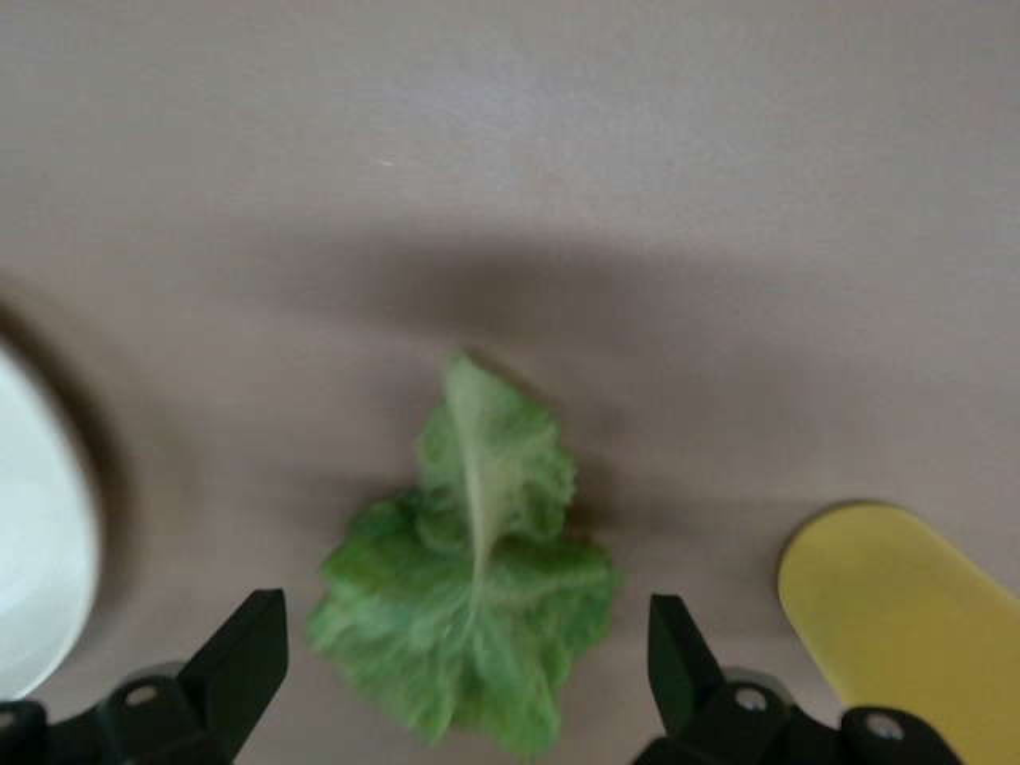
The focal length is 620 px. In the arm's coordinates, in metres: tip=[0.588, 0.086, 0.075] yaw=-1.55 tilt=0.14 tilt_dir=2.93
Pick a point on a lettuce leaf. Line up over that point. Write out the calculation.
Lettuce leaf: pixel (458, 612)
Going straight down, the gripper lands at: (487, 507)
Offset right in the image ≈ -0.013 m
Offset up in the image ≈ -0.046 m
Image right, in the arm's axes = (cos(yaw), sin(yaw)) = (cos(-1.55), sin(-1.55)) = (0.021, -1.000)
Image up, in the arm's axes = (-sin(yaw), cos(yaw)) = (1.000, 0.021)
Move = offset right · image right + offset up · image up = -0.013 · (0.021, -1.000) + (-0.046) · (1.000, 0.021) = (-0.046, 0.012) m
Goal = tip + move = (0.588, 0.086) + (-0.046, 0.012) = (0.542, 0.098) m
Length of the move = √((-0.046)² + 0.012²) = 0.048 m
Already lined up (within 0.02 m)? 0.048 ≥ 0.02, so no
